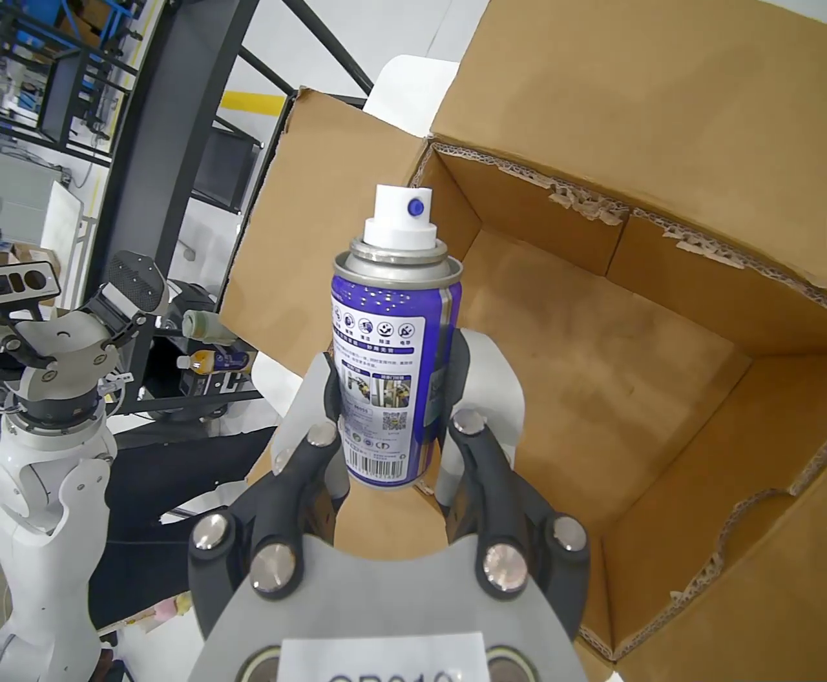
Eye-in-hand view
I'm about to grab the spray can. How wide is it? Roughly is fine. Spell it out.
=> four centimetres
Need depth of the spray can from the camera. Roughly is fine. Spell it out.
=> nine centimetres
